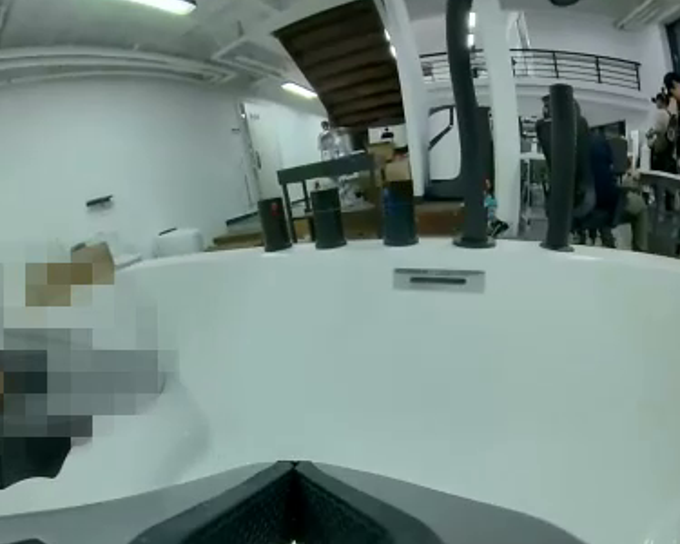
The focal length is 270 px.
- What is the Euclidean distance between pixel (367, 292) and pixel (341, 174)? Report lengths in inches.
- 91.2 in.
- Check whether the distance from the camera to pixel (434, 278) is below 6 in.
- No.
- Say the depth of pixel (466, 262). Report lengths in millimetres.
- 315 mm.
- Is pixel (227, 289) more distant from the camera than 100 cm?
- No.
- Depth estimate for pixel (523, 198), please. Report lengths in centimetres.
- 248.7 cm.
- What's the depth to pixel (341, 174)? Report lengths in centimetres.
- 250.4 cm.
